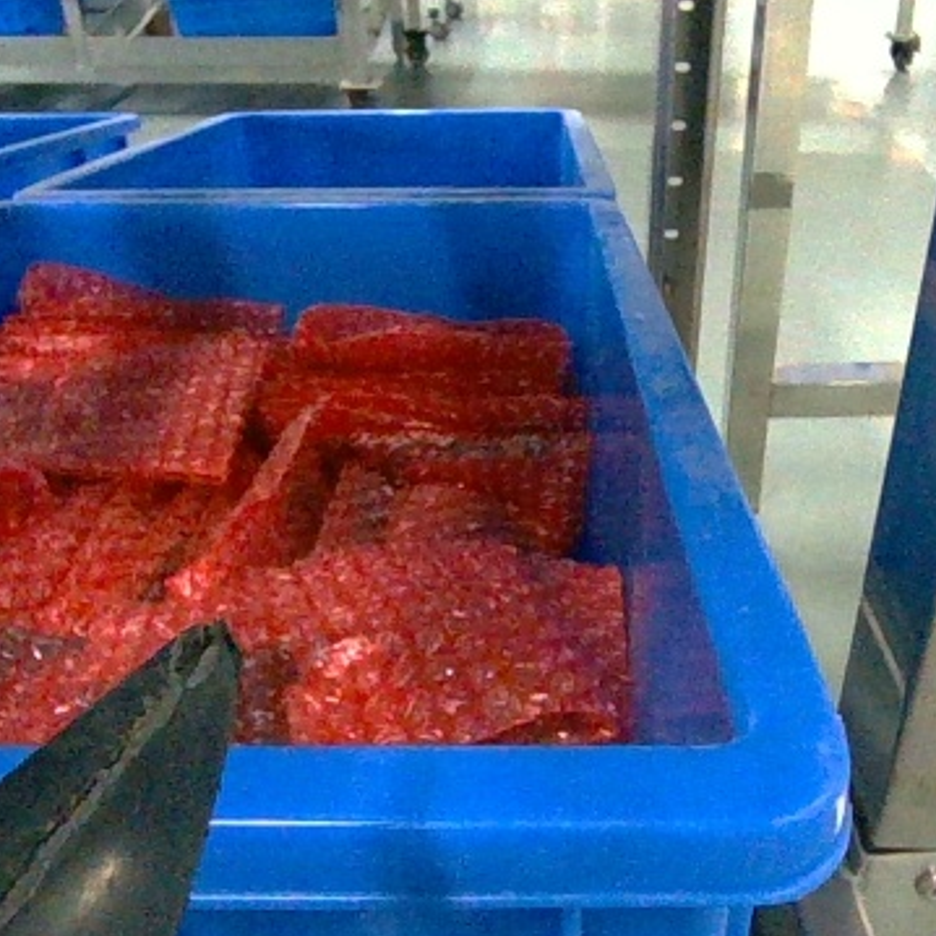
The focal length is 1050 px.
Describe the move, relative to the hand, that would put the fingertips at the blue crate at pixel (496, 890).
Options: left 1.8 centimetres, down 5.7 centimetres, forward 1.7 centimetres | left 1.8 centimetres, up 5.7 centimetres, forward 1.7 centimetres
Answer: left 1.8 centimetres, down 5.7 centimetres, forward 1.7 centimetres
